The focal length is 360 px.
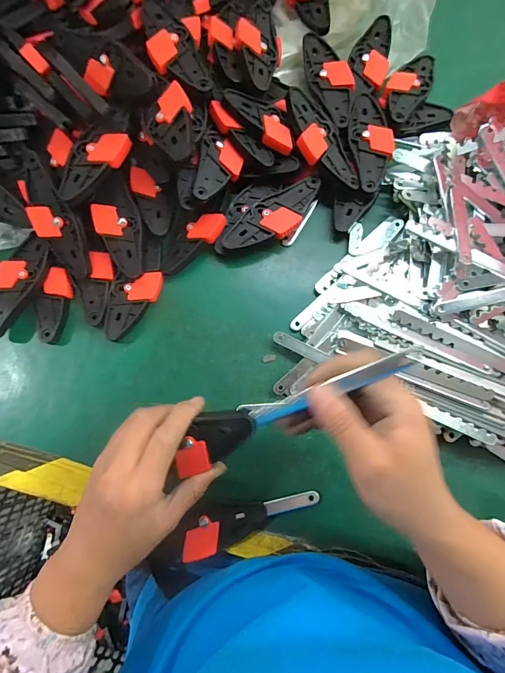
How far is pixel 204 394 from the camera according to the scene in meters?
0.370

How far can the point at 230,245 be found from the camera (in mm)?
379

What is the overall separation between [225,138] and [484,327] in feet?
1.080

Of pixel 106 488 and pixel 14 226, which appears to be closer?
pixel 106 488

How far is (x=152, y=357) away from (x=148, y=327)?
1.29 inches

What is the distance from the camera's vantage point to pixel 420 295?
0.370 meters

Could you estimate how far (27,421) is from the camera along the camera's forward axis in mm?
368

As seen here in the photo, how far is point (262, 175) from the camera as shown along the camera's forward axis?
15.68 inches

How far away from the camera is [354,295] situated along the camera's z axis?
0.376m

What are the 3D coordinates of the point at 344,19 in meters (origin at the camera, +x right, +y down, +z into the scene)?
(0.110, -0.376, 0.425)

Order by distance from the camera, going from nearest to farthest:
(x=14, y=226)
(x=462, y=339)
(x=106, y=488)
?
(x=106, y=488) < (x=462, y=339) < (x=14, y=226)

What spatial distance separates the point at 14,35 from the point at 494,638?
631 mm

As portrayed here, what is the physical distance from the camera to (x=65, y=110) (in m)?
0.343

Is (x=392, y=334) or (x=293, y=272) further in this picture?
(x=293, y=272)

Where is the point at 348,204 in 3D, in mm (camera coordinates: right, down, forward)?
(107, -146, 397)

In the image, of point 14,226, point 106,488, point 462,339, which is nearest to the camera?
point 106,488

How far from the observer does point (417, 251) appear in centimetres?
38.0

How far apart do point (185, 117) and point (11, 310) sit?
0.851 feet

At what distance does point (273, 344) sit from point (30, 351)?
0.254m

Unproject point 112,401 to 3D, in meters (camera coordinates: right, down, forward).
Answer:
(-0.143, 0.066, 0.367)

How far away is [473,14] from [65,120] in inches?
19.70

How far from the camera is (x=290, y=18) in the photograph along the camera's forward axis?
0.431 meters
